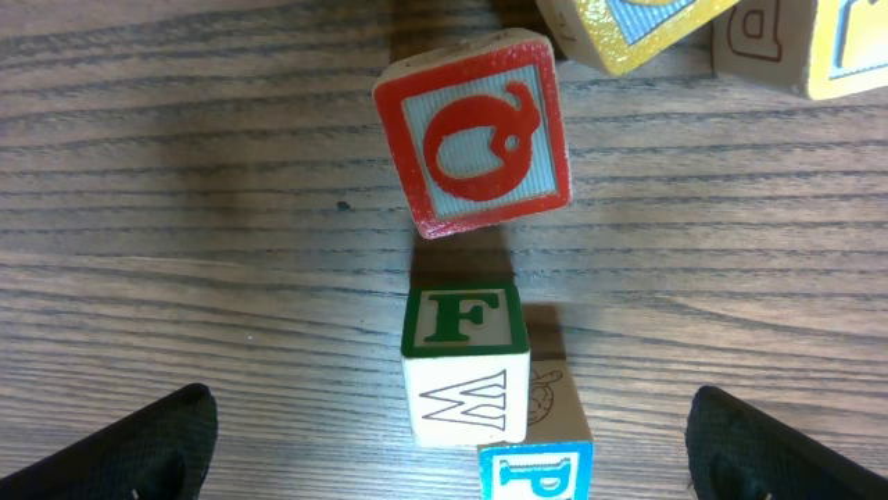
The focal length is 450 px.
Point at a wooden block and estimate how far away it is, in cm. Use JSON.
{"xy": [466, 96], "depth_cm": 7.3}
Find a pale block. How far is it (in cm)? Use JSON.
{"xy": [464, 342], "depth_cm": 10.4}
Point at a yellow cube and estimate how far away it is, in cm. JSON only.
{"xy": [612, 34], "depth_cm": 6.8}
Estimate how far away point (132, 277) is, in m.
0.12
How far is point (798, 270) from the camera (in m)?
0.12
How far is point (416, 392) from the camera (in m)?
0.10
